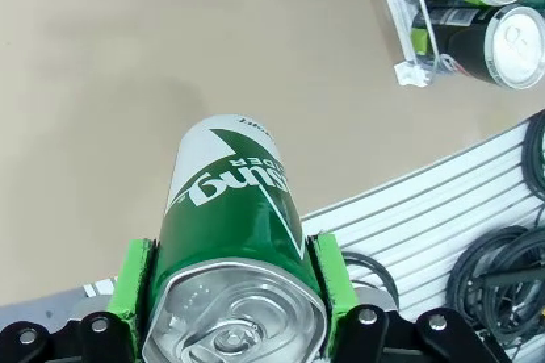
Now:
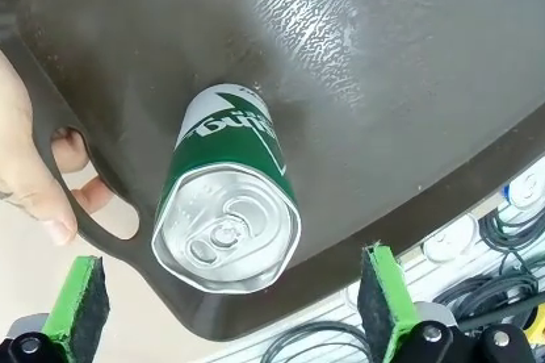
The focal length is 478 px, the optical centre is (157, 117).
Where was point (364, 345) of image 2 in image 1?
[391, 293]
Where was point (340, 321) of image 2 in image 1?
[371, 256]
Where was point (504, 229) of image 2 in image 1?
out of view
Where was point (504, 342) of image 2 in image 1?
on the gripper
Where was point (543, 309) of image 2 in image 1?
out of view
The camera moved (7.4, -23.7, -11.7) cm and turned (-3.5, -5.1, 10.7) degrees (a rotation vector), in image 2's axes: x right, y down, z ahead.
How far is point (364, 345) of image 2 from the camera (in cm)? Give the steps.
Match in image 1: (391, 293)
Lens distortion: too large to triangulate
Depth by eye ≈ 68.3 cm
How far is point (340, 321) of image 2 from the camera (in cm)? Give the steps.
Match in image 1: (371, 256)
Lens distortion: too large to triangulate
Depth by eye ≈ 68.4 cm
